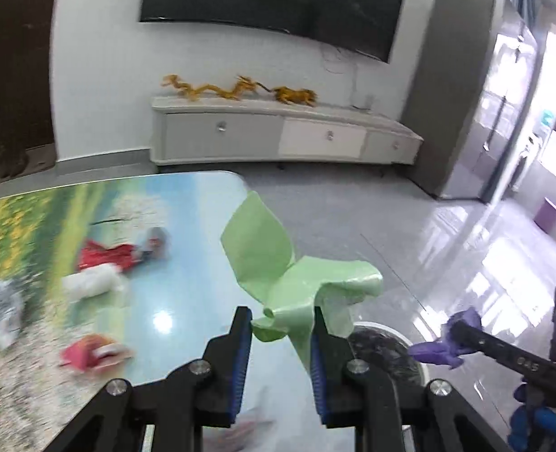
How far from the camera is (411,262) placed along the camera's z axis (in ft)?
3.967

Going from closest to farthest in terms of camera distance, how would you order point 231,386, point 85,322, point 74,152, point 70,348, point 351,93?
point 231,386 → point 70,348 → point 85,322 → point 74,152 → point 351,93

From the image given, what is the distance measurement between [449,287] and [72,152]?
2.150 m

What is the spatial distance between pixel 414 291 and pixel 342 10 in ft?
5.269

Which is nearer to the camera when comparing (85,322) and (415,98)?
(85,322)

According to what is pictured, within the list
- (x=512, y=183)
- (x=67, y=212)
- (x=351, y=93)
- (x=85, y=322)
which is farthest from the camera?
(x=512, y=183)

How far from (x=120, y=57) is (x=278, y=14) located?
861 mm

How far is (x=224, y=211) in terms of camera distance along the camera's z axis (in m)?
0.421

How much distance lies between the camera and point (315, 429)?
192mm

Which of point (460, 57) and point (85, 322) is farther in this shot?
point (460, 57)

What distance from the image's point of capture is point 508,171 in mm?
2052

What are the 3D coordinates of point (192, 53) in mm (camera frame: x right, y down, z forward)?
(-451, -919, 1213)

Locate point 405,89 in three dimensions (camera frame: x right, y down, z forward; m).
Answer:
(1.024, -1.123, 1.882)

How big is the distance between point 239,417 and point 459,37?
2368 millimetres

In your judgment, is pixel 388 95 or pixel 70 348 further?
pixel 388 95

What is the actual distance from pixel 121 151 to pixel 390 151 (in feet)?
5.764

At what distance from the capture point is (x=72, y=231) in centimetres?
32.2

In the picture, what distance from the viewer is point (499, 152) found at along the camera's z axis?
1868 millimetres

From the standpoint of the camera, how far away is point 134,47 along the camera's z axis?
106.2 cm

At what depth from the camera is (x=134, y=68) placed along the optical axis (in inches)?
44.61

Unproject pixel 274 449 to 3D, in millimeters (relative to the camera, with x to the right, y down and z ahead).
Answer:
(-3, 182, 173)

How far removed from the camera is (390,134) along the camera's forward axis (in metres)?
1.716

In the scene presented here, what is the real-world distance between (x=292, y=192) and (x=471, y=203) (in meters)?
1.832
